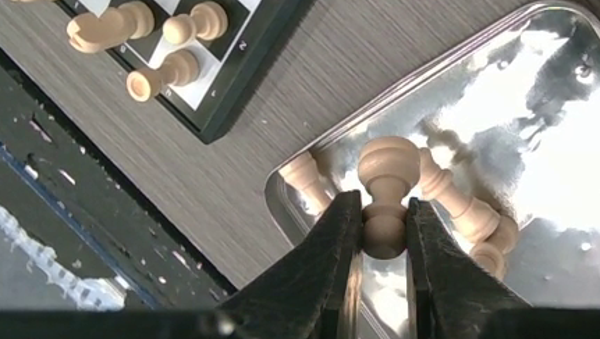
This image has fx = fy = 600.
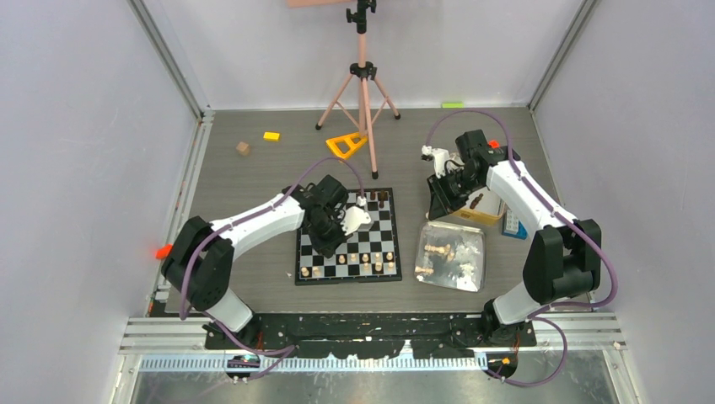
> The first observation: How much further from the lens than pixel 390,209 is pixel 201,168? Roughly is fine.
8 in.
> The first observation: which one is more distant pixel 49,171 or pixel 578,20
I think pixel 49,171.
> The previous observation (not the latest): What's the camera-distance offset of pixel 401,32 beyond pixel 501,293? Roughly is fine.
6 in.
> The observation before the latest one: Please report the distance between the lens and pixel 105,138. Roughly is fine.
15 in or so.
